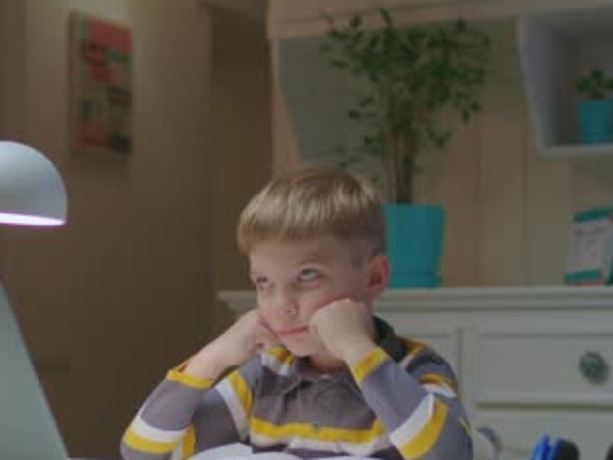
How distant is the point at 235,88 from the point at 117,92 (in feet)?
4.31

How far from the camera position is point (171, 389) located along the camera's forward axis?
5.78 ft

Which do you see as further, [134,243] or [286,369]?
[134,243]

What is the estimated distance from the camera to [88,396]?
14.7ft

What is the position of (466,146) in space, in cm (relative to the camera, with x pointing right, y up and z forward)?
(38, 20, 348)

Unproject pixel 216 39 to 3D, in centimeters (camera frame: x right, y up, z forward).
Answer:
(-35, 74, 562)

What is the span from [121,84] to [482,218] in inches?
63.4

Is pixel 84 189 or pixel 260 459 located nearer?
pixel 260 459

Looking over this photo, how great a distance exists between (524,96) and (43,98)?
156 centimetres

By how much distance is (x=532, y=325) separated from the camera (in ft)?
9.62

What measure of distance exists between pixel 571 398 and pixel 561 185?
0.65 metres

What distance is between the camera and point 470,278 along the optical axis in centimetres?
345

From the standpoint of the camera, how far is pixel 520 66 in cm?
331

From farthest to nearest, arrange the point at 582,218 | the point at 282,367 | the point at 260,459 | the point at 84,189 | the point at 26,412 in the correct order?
the point at 84,189, the point at 582,218, the point at 282,367, the point at 260,459, the point at 26,412

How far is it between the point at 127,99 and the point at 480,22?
5.43 ft

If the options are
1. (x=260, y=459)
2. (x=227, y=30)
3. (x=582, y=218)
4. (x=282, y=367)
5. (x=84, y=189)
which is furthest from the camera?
(x=227, y=30)

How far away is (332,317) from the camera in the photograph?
5.24 ft

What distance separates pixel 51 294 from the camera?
4.32 meters

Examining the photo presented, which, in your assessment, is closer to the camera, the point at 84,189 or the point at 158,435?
the point at 158,435

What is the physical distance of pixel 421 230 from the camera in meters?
3.16

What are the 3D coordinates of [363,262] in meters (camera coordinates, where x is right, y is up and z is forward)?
(0.07, -0.04, 1.78)

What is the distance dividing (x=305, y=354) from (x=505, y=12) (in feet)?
5.43

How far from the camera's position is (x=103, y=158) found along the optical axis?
456cm
